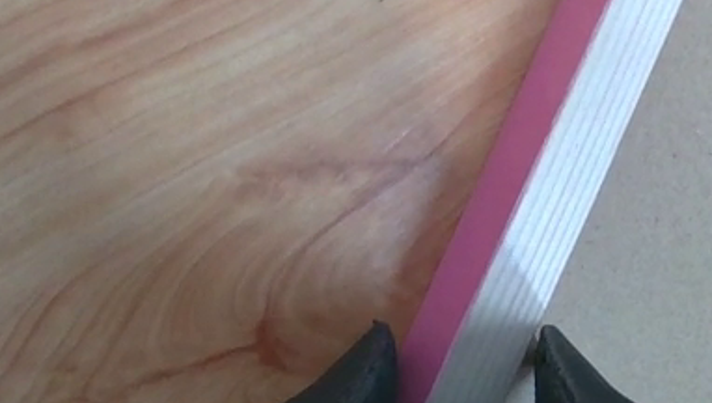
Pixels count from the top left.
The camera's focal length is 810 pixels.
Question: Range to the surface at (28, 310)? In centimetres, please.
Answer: Maybe 13 centimetres.

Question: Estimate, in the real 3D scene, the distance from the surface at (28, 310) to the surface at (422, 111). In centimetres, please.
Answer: Best guess: 7 centimetres.

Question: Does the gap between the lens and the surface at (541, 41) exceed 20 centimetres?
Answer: No.

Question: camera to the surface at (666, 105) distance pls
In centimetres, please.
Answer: Maybe 16 centimetres.

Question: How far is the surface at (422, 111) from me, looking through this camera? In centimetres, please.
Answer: 15 centimetres from the camera.

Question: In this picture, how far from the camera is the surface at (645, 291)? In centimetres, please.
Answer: 16 centimetres or so.

